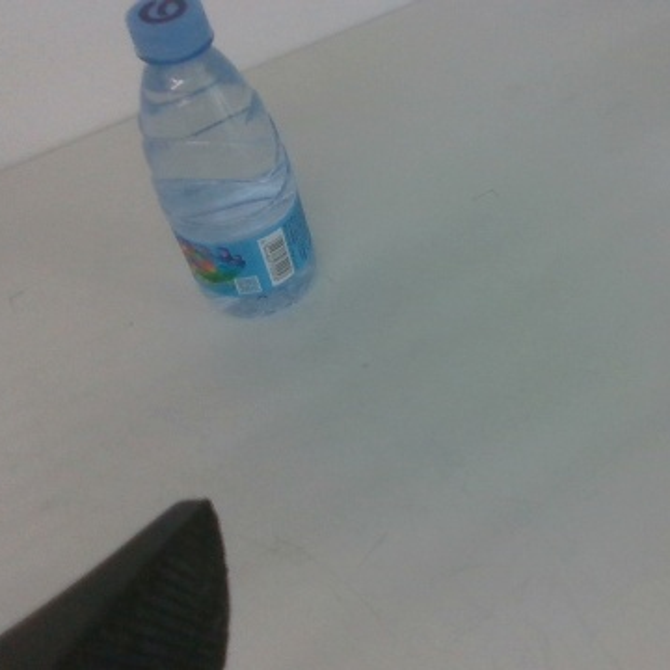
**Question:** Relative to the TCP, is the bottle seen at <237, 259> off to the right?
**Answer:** no

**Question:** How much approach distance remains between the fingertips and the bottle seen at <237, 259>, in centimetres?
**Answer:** 30.4

